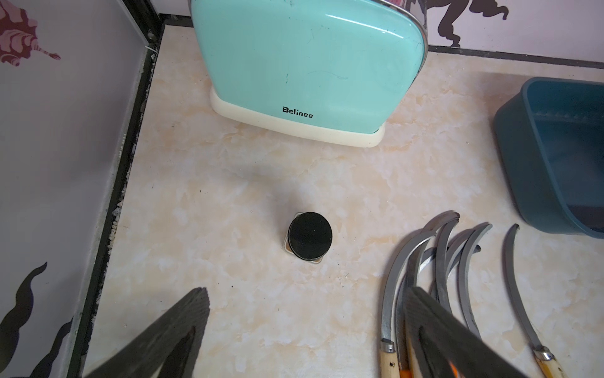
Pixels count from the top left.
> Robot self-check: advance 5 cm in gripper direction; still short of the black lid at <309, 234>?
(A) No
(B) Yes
(B) Yes
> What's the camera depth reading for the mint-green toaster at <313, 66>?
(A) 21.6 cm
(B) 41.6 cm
(A) 21.6 cm
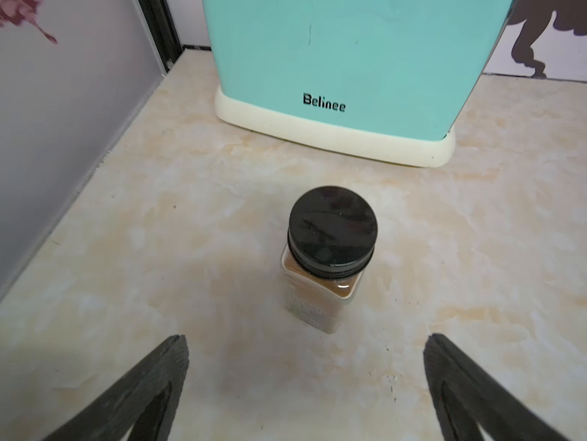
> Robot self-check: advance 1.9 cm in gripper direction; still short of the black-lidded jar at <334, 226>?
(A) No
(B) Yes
(B) Yes
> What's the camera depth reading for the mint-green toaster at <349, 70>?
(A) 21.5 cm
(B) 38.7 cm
(A) 21.5 cm
